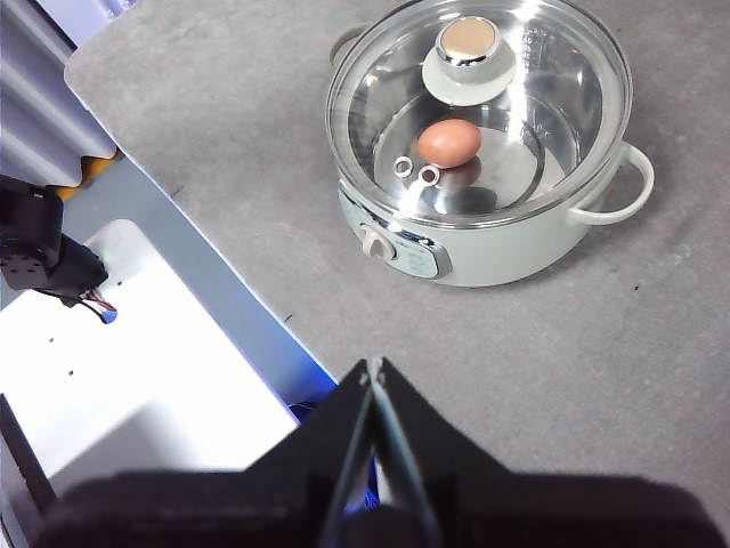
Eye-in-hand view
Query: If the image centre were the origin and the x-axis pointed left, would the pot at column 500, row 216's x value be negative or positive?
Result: negative
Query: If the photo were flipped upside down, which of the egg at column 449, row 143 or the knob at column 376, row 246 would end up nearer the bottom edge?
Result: the egg
